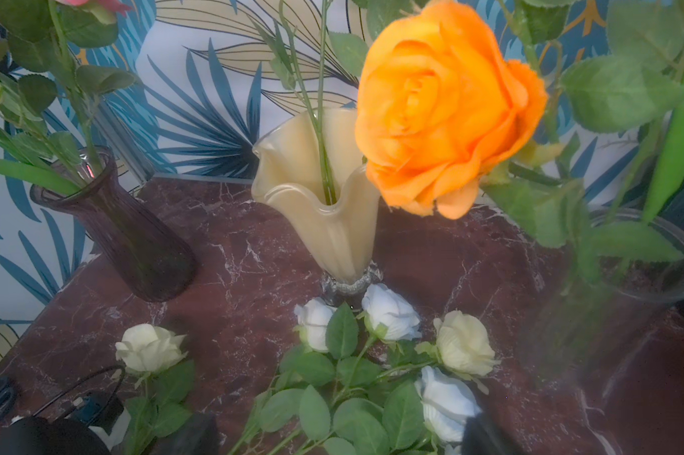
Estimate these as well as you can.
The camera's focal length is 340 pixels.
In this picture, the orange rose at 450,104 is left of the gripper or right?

Pretty sure it's right.

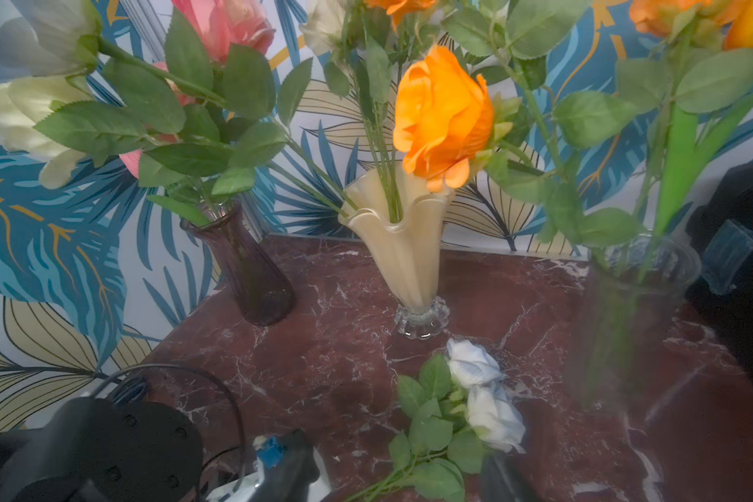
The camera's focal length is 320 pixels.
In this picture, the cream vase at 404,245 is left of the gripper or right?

Pretty sure it's right.

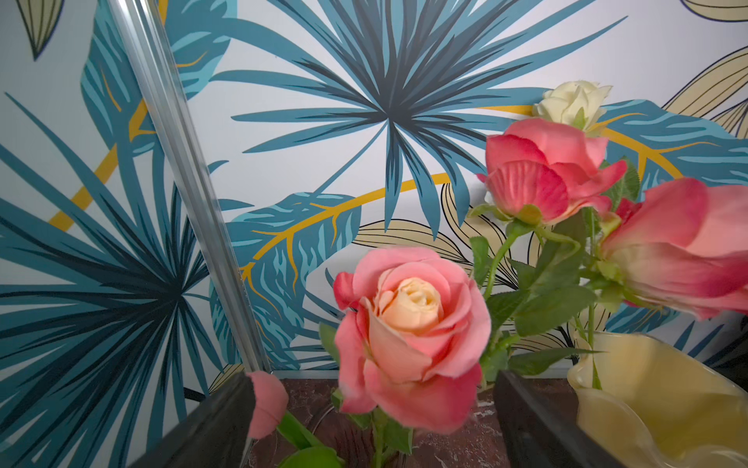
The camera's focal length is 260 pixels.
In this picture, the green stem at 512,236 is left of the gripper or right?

Pretty sure it's right.

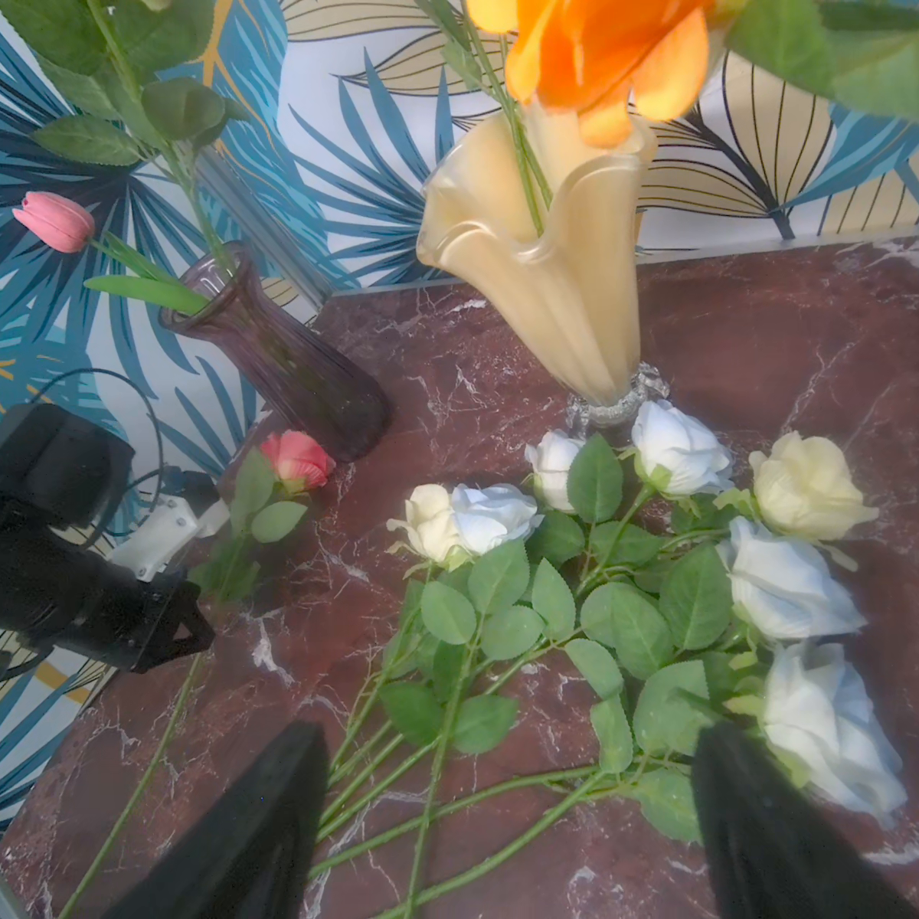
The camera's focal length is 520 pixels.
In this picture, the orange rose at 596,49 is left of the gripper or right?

Pretty sure it's right.

